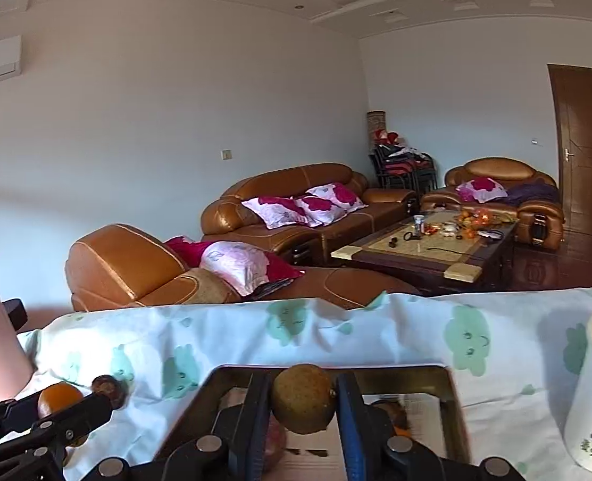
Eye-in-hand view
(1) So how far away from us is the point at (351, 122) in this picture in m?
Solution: 4.16 m.
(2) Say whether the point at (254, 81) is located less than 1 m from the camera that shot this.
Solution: Nope.
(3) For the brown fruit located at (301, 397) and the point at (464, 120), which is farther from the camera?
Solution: The point at (464, 120).
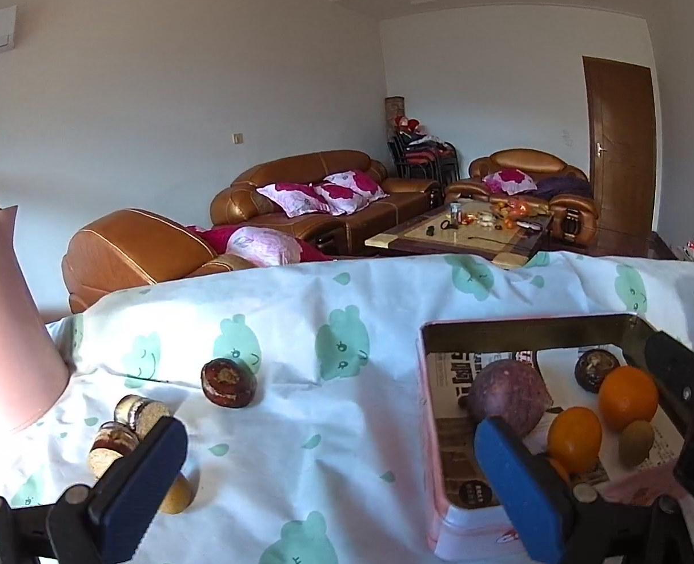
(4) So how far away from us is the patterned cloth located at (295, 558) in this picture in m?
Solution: 0.13 m.
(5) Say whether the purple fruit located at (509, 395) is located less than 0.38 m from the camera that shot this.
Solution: Yep.
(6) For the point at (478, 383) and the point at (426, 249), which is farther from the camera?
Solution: The point at (426, 249).
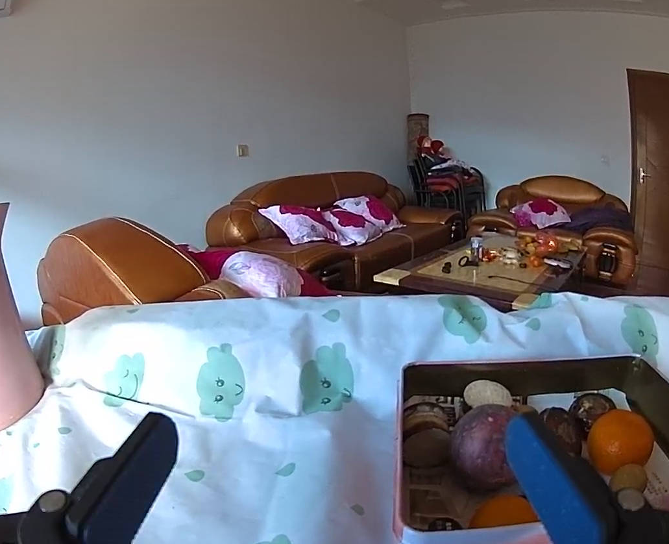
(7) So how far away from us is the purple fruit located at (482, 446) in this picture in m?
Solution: 0.19 m.
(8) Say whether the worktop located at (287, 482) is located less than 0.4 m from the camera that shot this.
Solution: Yep.
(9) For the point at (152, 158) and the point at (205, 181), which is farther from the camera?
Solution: The point at (205, 181).
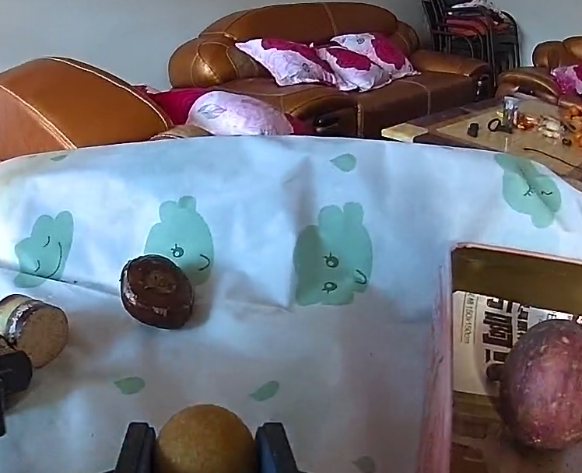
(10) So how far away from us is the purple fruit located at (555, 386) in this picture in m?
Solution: 0.14 m.
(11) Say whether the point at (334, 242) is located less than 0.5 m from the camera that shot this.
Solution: Yep.
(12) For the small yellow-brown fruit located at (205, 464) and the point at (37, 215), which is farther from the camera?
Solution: The point at (37, 215).
